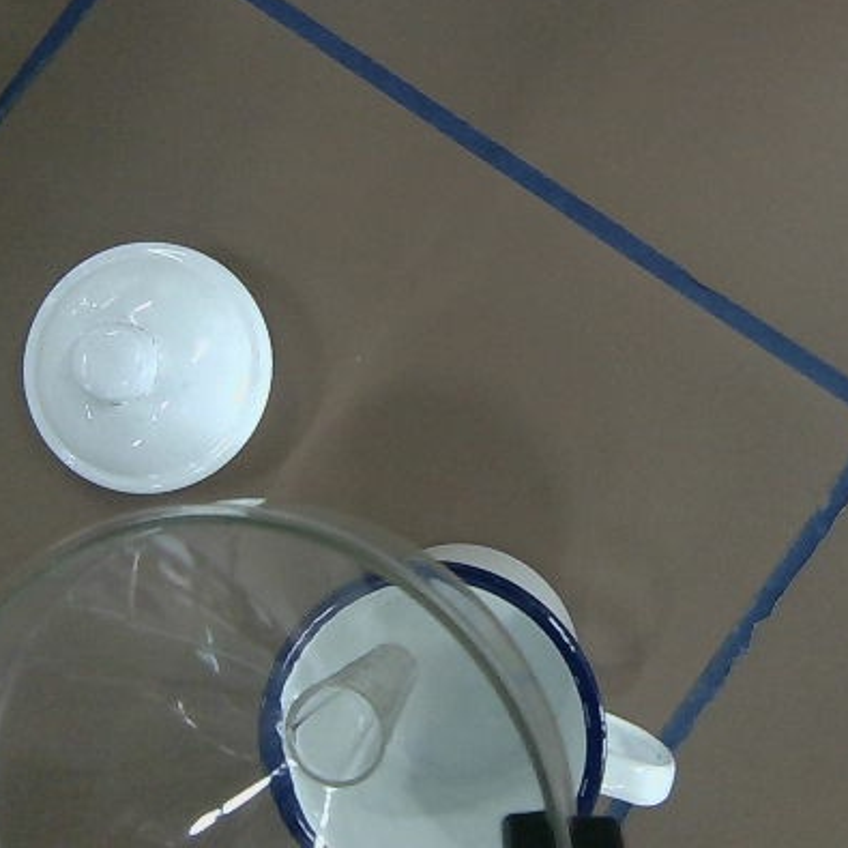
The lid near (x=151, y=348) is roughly 11 centimetres across.
